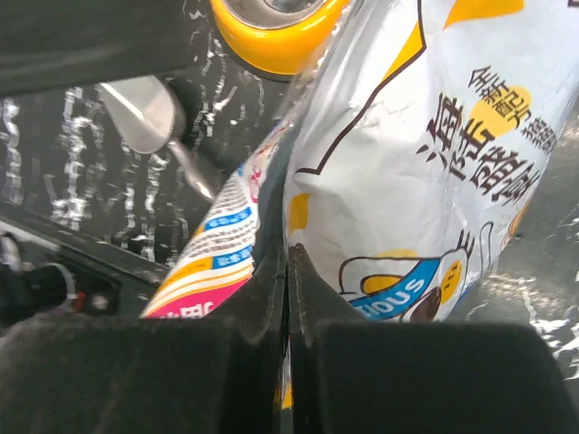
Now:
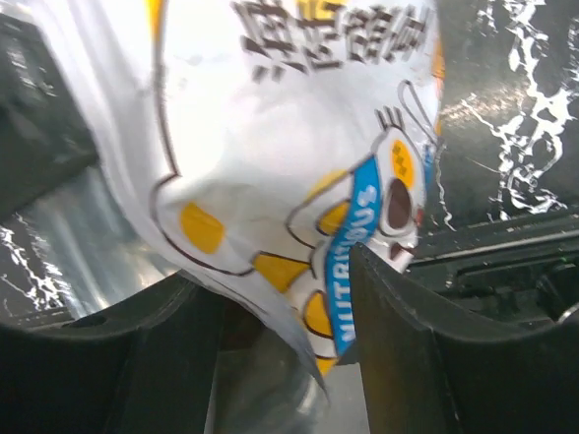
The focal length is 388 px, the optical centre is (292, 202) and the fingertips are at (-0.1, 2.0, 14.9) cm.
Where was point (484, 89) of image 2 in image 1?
[545, 280]
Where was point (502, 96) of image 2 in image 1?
[557, 295]
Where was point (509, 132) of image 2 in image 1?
[546, 328]
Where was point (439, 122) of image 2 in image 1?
[491, 282]
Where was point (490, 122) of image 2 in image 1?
[534, 310]
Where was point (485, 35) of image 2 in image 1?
[570, 238]
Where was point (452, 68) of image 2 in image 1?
[527, 247]
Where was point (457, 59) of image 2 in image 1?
[535, 242]
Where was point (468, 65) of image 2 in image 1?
[541, 252]
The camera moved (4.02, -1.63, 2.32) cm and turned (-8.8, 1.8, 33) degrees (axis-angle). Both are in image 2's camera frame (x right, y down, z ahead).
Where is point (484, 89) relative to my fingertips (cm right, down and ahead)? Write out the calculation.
Same point in image 1: (545, 280)
Lens distortion: small
With the camera's turn undone = (545, 280) rotated by (8.8, -1.8, -33) degrees = (516, 77)
Disparity in x = 516 - 484 = 32 px
Pixels from centre = 516 - 292 = 224 px
Depth = (focal length * move right - pixels from centre * move ahead) / disparity = (388 * 4.02 - 224 * 2.32) / 32 = (1559.76 - 519.68) / 32 = 1040.08 / 32 = 32.5 cm
Right of the camera: about 16.4 cm
Down from the camera: about -9.6 cm
Offset = (right, down, depth) - fingertips = (16.4, -9.6, 32.5) - (-0.1, 2.0, 14.9) = (16.5, -11.6, 17.6) cm
Between the fingers? no
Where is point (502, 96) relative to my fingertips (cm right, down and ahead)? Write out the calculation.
Same point in image 1: (557, 295)
Lens distortion: small
With the camera's turn undone = (557, 295) rotated by (8.8, -1.8, -33) degrees = (533, 84)
Disparity in x = 533 - 502 = 31 px
Pixels from centre = 533 - 292 = 241 px
Depth = (focal length * move right - pixels from centre * move ahead) / disparity = (388 * 4.02 - 241 * 2.32) / 31 = (1559.76 - 559.12) / 31 = 1000.64 / 31 = 32.3 cm
Right of the camera: about 17.8 cm
Down from the camera: about -8.9 cm
Offset = (right, down, depth) - fingertips = (17.8, -8.9, 32.3) - (-0.1, 2.0, 14.9) = (17.9, -10.9, 17.4) cm
Between the fingers? no
